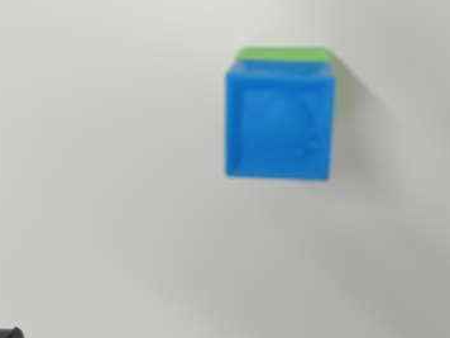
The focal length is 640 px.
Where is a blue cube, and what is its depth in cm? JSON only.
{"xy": [279, 103], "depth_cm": 31.9}
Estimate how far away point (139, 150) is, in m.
0.428
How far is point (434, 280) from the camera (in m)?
0.456
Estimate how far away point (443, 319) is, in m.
0.465
